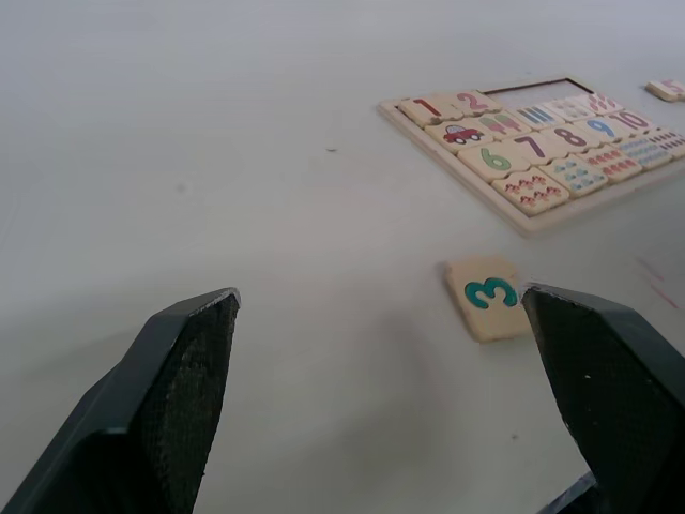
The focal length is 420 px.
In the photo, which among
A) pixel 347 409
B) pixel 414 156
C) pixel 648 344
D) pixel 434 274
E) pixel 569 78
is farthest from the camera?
pixel 569 78

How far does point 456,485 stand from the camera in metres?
0.114

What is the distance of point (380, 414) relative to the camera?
0.125m

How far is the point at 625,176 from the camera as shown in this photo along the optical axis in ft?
0.799

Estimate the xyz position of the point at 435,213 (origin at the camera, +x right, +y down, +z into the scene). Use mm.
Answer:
(43, -20, 199)

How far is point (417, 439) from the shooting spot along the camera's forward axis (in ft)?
0.400

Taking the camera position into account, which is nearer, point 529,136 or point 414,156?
point 414,156

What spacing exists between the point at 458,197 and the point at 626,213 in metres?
0.096

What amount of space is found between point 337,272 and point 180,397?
10.0 centimetres

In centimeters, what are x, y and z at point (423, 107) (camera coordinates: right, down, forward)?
(4.9, -9.2, 25.9)

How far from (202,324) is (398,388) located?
0.075 m

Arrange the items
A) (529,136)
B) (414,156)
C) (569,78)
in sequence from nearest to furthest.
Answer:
(414,156), (529,136), (569,78)

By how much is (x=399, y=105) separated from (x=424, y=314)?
6.13 inches

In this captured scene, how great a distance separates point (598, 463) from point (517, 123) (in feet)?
0.779

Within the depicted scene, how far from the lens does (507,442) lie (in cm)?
12.5

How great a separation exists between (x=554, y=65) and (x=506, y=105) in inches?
4.78

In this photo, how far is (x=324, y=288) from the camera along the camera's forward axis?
156 mm

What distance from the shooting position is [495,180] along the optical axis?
218 millimetres

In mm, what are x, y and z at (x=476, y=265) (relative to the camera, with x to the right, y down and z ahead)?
(56, 4, 176)

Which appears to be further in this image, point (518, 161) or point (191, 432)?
point (518, 161)

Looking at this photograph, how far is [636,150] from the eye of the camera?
0.879 ft

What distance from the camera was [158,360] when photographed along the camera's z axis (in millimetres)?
63

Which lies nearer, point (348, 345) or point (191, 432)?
point (191, 432)
